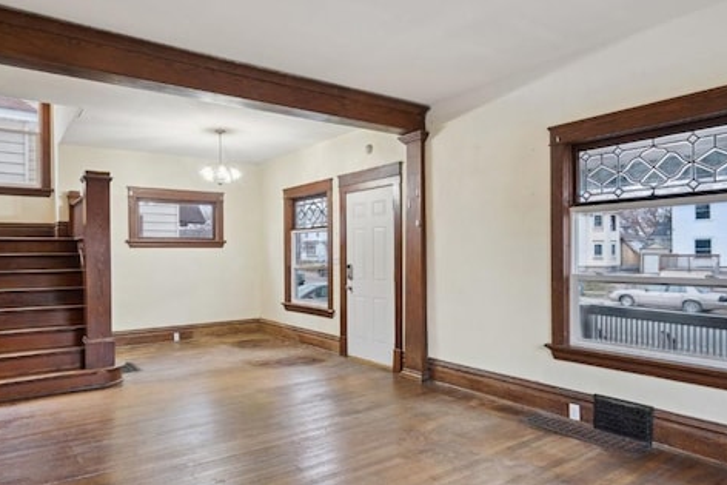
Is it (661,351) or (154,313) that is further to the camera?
(154,313)

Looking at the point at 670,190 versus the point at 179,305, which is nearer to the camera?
the point at 670,190

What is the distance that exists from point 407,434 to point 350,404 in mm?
767

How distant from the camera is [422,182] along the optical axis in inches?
194

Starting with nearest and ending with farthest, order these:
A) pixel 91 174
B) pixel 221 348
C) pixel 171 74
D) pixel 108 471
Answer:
pixel 108 471, pixel 171 74, pixel 91 174, pixel 221 348

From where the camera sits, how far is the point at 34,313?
15.1ft

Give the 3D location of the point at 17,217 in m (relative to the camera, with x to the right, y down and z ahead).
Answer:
(-4.83, -0.35, 6.48)

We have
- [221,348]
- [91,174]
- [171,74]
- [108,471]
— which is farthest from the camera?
[221,348]

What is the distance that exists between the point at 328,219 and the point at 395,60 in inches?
115

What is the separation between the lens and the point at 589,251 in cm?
382

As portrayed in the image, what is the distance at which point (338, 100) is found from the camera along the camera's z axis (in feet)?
13.9

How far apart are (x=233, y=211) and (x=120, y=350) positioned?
254 cm

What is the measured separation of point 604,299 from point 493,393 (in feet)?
3.90

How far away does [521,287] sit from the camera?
161 inches

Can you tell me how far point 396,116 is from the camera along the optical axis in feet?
15.5

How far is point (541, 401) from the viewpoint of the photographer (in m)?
3.93

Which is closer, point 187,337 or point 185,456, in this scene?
point 185,456

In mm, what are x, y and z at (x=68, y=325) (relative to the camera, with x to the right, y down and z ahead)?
(-2944, 830, 4661)

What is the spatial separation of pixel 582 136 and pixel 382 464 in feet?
8.57

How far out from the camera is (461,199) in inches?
180

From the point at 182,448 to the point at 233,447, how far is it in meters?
0.32

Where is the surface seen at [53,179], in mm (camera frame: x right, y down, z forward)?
(-4448, -907, 6714)

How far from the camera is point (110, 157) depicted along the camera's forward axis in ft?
20.7
